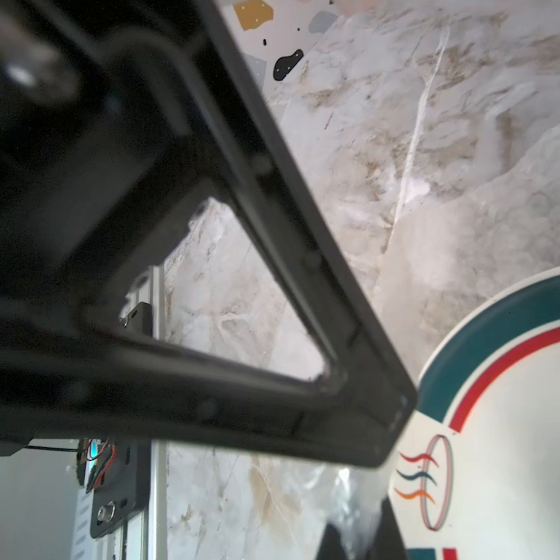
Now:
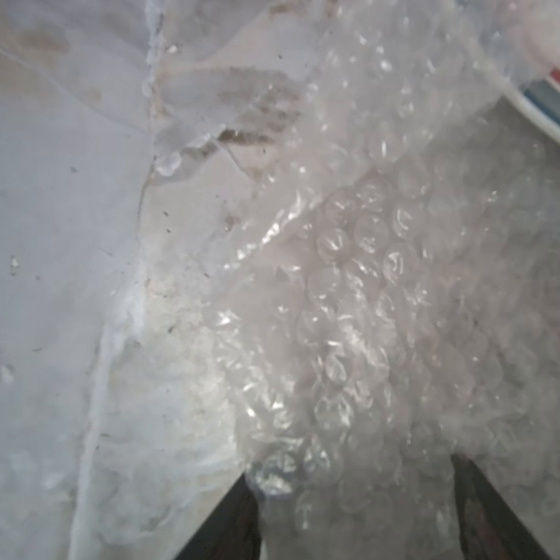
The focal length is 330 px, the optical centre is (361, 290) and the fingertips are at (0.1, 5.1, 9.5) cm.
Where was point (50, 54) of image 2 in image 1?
[292, 512]
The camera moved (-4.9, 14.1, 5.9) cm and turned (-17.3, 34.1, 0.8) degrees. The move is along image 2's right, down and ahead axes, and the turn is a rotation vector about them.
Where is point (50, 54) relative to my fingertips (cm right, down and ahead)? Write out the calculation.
Match in image 1: (292, 512)
Lens distortion: small, but non-square pixels can throw off triangulation
Depth by eye ~ 10.9 cm
Right of the camera ~ -10.3 cm
Down from the camera ~ -7.3 cm
From the fingertips = (right, down, depth) - fingertips = (-10.3, -7.3, 10.9) - (0.1, 5.1, 9.5) = (-10.4, -12.4, 1.4) cm
Between the fingers? no
